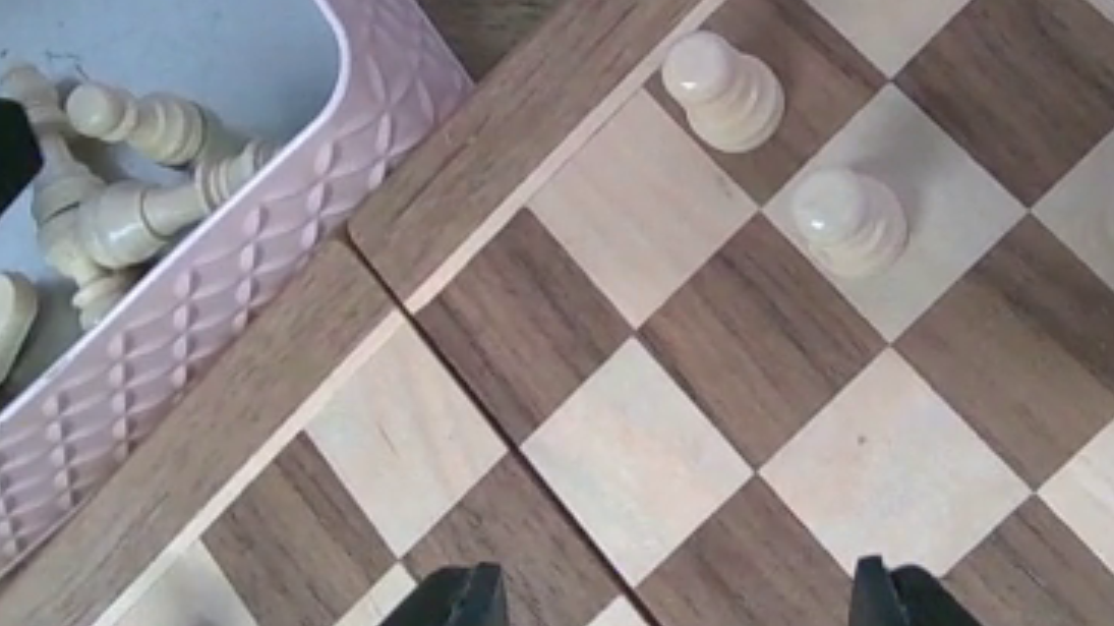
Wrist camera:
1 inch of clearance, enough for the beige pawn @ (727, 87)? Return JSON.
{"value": true}
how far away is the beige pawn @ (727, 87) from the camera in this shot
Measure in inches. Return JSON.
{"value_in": 7.1}
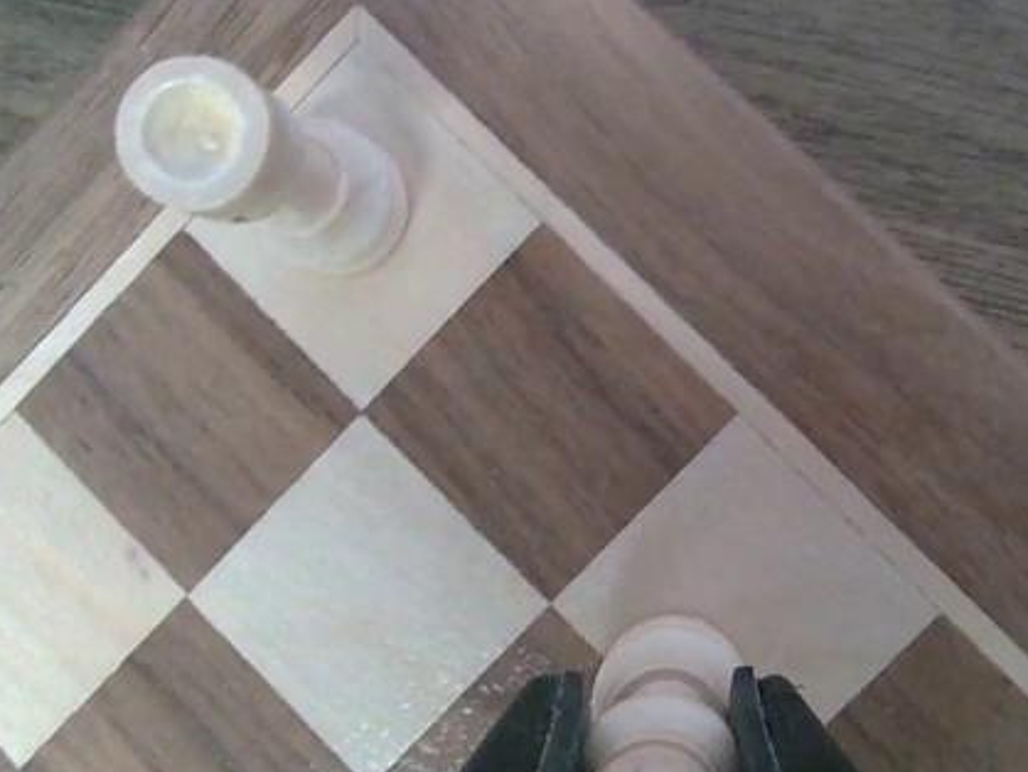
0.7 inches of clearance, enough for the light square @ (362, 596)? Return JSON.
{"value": false}
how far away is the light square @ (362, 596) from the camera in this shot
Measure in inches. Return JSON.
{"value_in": 4.3}
